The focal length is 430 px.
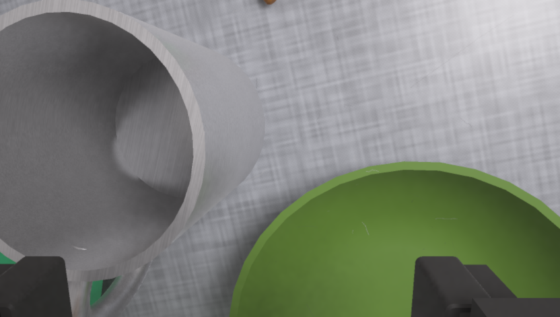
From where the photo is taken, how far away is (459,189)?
16.3 centimetres

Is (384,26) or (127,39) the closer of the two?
(127,39)

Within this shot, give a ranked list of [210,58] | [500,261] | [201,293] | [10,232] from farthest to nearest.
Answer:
[201,293] > [500,261] > [210,58] > [10,232]

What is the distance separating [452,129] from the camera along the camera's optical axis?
18.1 cm

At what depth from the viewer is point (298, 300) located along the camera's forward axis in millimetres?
191

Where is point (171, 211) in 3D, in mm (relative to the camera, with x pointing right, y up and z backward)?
(-43, -21, -172)

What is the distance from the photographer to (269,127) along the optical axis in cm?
19.1

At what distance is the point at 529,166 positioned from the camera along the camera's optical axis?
179 mm

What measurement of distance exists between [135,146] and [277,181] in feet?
0.217

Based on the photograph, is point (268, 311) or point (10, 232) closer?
point (10, 232)

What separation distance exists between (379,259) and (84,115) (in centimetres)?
13.6

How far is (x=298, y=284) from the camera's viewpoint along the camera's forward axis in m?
0.190

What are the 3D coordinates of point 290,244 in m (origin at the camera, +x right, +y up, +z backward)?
(0.004, -0.035, -0.178)

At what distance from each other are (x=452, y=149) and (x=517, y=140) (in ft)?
0.085

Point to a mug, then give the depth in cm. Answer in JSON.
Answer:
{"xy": [113, 142], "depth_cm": 19.2}

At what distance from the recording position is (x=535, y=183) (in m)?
0.180

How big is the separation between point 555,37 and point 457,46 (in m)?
0.037

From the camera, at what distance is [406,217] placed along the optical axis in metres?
0.181
